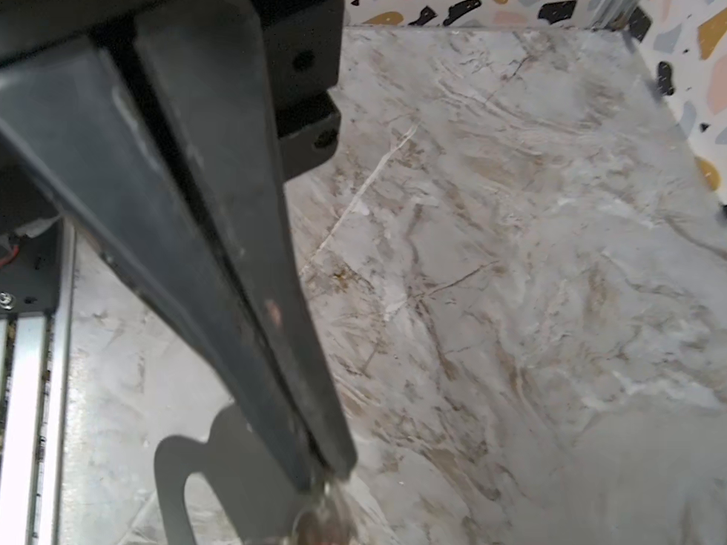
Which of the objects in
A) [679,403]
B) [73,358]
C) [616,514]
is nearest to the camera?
[73,358]

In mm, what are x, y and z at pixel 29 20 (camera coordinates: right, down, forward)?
(-53, -37, 77)

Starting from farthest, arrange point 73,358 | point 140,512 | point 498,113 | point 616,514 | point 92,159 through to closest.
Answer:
point 498,113 → point 616,514 → point 73,358 → point 140,512 → point 92,159

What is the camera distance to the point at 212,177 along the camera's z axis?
7.9 cm

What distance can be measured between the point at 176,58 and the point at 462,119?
57.4cm

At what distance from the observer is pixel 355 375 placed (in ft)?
1.451

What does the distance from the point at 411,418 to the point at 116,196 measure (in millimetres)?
392

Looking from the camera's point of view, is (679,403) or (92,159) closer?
(92,159)

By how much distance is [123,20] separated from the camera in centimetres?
8.0

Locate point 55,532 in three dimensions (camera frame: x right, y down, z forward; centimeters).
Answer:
(-22.7, 17.9, 33.9)

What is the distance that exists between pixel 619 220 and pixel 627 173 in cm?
7.1

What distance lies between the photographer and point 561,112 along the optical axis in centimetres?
65.8

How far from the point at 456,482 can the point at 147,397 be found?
0.874 ft

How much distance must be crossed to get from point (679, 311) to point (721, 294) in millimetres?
63

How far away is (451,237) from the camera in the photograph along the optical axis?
0.534m

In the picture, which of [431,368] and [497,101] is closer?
[431,368]

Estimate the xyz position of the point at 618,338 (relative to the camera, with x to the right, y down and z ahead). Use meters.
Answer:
(0.252, 0.064, 0.519)

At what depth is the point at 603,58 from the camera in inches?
28.62

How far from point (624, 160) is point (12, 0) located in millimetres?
678

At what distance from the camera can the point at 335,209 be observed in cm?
51.9

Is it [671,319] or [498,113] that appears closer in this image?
[671,319]

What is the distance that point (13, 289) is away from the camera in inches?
15.83

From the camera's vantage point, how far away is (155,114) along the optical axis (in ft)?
0.274
